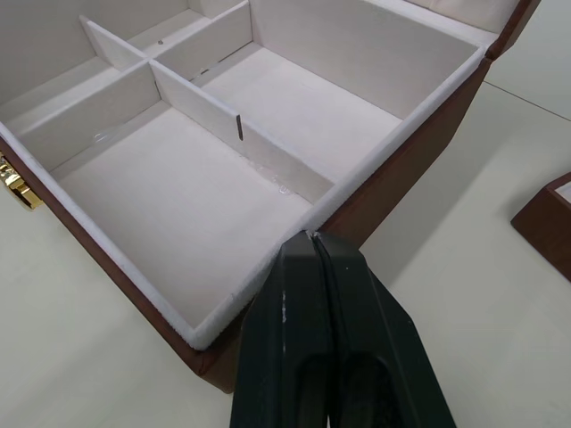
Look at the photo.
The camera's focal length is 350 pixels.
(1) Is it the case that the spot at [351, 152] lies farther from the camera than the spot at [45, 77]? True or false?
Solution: False.
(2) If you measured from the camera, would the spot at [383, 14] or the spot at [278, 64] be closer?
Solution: The spot at [383, 14] is closer.
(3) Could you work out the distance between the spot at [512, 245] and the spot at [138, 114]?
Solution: That's roughly 20.5 centimeters.
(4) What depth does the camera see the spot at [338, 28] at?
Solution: I'd say 18.3 centimeters.
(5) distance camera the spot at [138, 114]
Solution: Maybe 19.6 centimeters.
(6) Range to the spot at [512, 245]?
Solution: 15.9 centimeters.
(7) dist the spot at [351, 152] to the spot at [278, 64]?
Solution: 8.2 centimeters or so.
